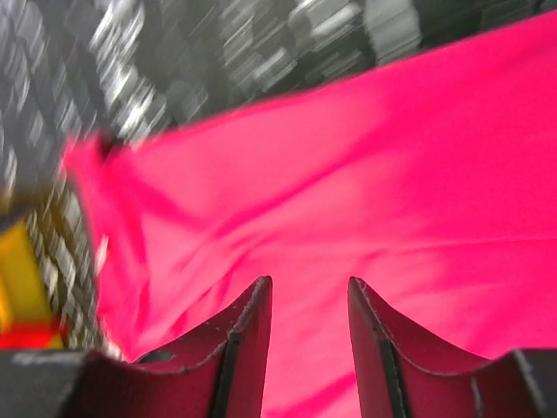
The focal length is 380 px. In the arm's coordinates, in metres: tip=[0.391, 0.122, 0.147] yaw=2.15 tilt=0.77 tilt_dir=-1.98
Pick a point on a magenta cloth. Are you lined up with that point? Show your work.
Magenta cloth: pixel (448, 176)
Where the gripper would land if it went straight down: (399, 222)
Offset right in the image ≈ 0.031 m
Offset up in the image ≈ 0.032 m
Image right, in the arm's axes = (cos(yaw), sin(yaw)) = (cos(2.15), sin(2.15)) = (-0.547, 0.837)
Image up, in the arm's axes = (-sin(yaw), cos(yaw)) = (-0.837, -0.547)
Move = offset right × image right + offset up × image up = 0.031 × (-0.547, 0.837) + 0.032 × (-0.837, -0.547) = (-0.044, 0.008) m
New position = tip + move = (0.391, 0.122) + (-0.044, 0.008) = (0.347, 0.130) m
Length of the move = √((-0.044)² + 0.008²) = 0.045 m
Lined up (within 0.02 m)? 0.045 ≥ 0.02, so no
